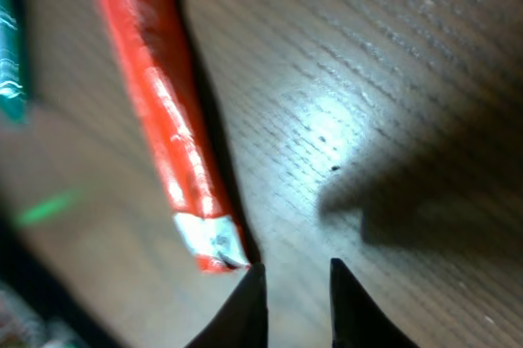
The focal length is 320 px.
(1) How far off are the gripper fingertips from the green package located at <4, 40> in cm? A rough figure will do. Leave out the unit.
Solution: 16
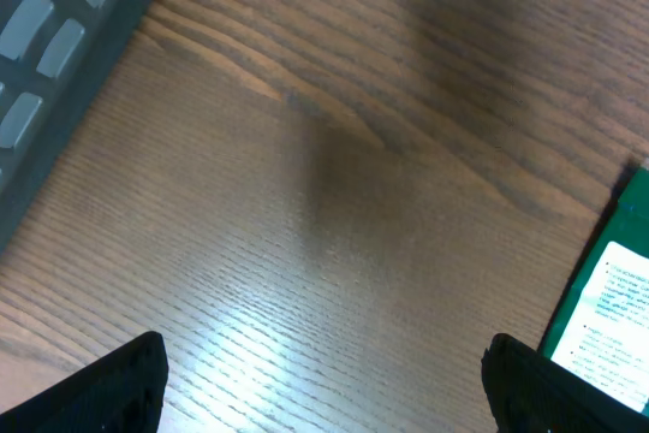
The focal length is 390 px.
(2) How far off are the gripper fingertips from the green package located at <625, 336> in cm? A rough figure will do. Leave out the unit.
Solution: 19
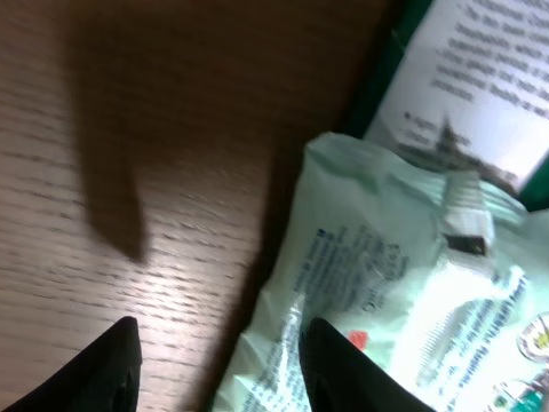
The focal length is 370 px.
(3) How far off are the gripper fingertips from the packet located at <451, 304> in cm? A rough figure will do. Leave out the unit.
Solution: 6
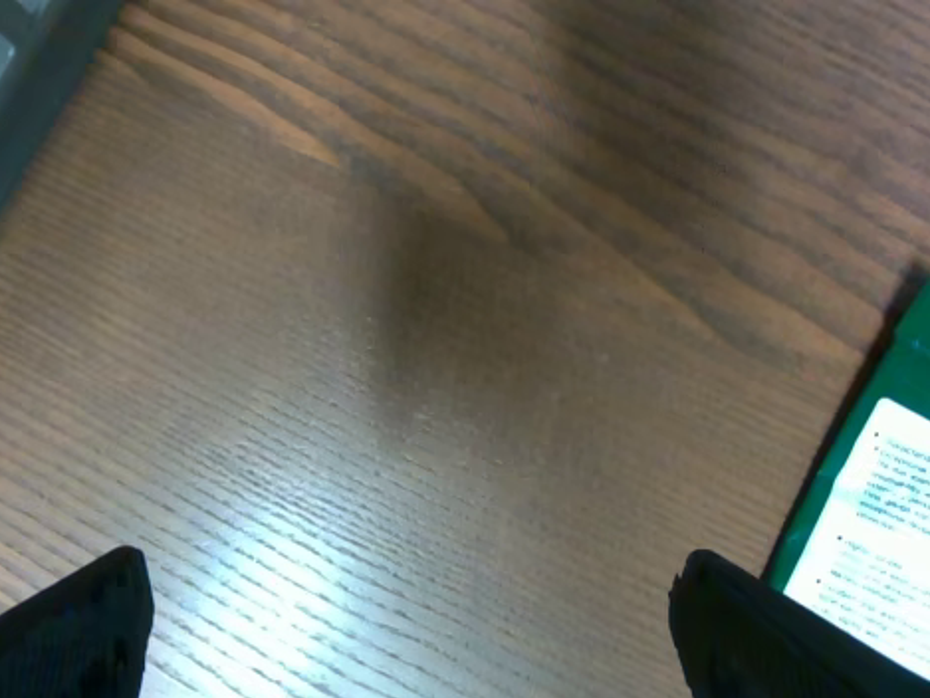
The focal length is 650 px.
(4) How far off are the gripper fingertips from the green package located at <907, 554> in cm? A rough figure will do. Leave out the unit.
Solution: 19
